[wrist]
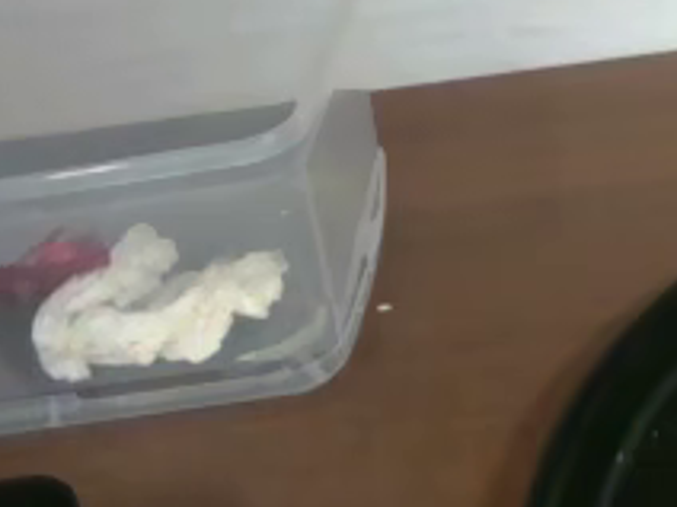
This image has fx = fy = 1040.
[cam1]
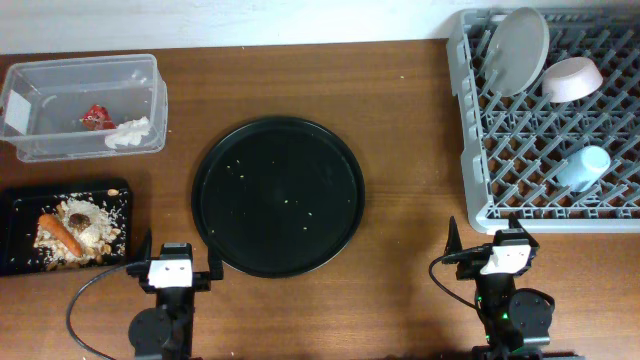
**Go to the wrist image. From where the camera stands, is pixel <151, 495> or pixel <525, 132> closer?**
Pixel <151, 495> is closer.

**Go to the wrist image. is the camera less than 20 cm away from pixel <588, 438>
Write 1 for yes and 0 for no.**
0

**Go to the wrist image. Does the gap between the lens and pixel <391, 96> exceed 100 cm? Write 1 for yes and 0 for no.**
0

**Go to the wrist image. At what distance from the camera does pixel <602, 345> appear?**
Estimated at 37.9 cm.

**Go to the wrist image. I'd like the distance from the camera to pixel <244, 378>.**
The depth is 40.7 cm.

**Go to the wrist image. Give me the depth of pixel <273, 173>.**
Roughly 35.1 cm from the viewpoint.

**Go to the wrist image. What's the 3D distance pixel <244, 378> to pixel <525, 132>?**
Estimated: 21.9 cm.

